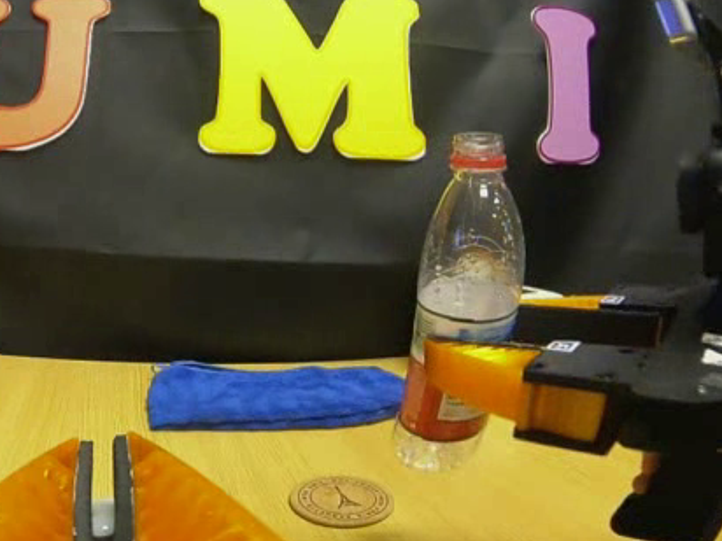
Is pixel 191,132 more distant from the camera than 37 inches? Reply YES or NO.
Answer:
NO
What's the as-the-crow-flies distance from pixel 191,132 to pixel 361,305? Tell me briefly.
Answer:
Roughly 14.6 inches.
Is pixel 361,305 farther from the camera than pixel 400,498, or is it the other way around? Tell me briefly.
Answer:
The farther one is pixel 361,305.
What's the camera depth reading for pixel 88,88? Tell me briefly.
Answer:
Estimated at 26.7 inches.
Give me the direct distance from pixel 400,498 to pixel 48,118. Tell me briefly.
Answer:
Close to 27.4 inches.
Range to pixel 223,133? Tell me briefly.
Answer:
About 29.0 inches.
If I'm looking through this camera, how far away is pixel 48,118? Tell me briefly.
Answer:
Looks like 26.0 inches.
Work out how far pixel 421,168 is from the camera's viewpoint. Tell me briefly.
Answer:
About 32.7 inches.
